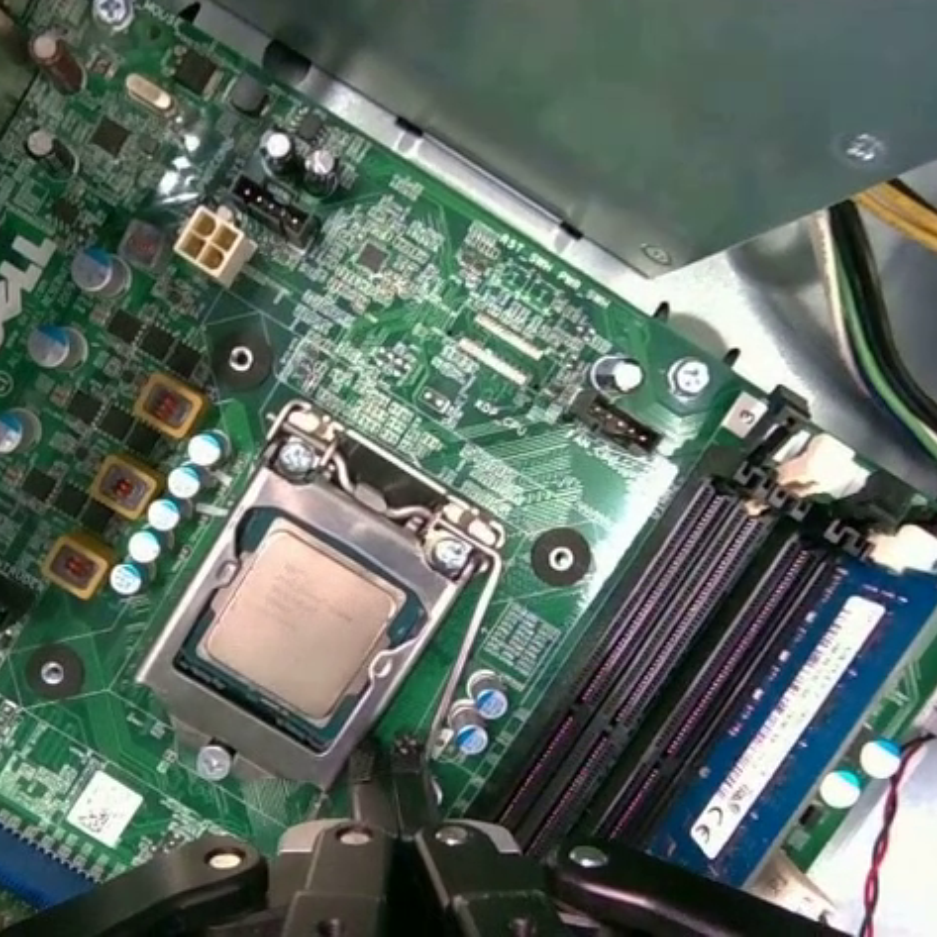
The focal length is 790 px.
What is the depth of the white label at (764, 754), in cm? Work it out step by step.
Actual size ≈ 5.4 cm
Opposite edges: (701, 847), (870, 600)
Size in the image = √((870 - 701)² + (847 - 600)²) = 299 px
Depth = focal length × actual size / size in the image = 790 × 5.4 / 299 = 14.3 cm
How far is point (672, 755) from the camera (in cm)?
15.5
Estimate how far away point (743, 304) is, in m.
0.164
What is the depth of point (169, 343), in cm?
15.5
